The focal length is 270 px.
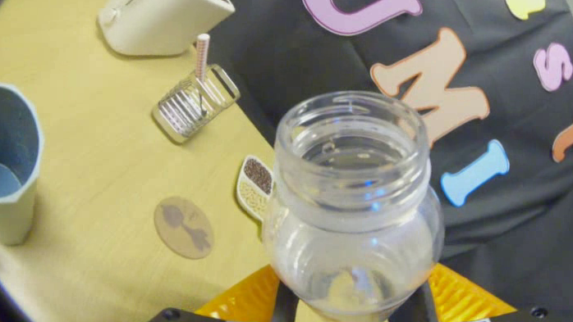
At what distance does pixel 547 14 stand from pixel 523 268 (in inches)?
44.72

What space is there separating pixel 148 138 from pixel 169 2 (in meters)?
0.222

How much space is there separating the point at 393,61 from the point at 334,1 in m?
0.276

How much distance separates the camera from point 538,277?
56.4cm

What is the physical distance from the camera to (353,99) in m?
0.083

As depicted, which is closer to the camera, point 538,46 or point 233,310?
point 233,310

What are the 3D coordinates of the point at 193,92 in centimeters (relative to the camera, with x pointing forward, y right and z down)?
(33.9, -13.0, -10.1)

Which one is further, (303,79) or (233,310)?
(303,79)

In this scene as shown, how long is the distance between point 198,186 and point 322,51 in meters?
0.573

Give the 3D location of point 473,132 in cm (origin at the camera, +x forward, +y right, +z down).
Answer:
(70.3, 58.6, -10.7)

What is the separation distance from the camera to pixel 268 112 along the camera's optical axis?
80.7 centimetres

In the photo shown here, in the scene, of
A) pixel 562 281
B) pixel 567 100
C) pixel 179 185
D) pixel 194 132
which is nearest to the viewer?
pixel 179 185

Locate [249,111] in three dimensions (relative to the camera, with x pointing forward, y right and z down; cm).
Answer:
(81.1, -11.9, -17.2)

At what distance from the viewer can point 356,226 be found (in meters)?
0.073

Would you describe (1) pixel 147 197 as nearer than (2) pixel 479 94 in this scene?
Yes

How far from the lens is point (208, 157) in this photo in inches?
16.87

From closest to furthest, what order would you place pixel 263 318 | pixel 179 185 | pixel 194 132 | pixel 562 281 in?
pixel 263 318 < pixel 179 185 < pixel 194 132 < pixel 562 281

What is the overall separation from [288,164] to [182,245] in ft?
0.846

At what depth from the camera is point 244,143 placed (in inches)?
22.28

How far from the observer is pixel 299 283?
9.1 cm

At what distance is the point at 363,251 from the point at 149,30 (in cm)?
43.5

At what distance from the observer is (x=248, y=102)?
2.640ft

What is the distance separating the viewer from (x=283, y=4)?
68.0 centimetres
